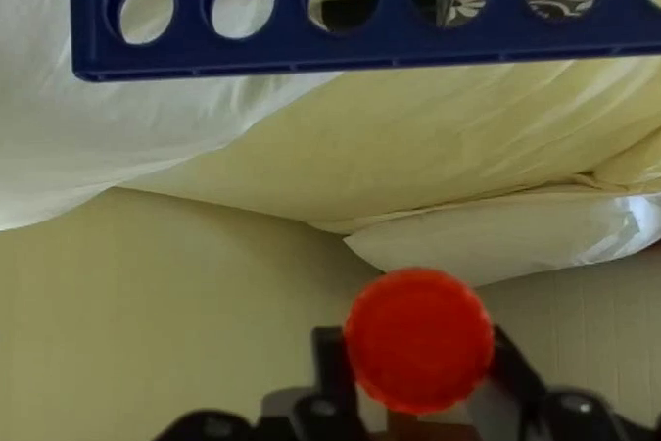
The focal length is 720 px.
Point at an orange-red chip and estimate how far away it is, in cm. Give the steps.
Pixel: (420, 325)
Edges: (396, 271), (442, 409)
Span in the image = sqrt((442 - 396)^2 + (409 - 271)^2) = 145 px
Physical span ≈ 3.1 cm
Distance = focal length * physical span / span in the image = 720 * 3.1 / 145 = 15.4 cm
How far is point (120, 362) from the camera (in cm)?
156.9
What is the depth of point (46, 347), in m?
1.46
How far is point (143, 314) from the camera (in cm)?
161.6
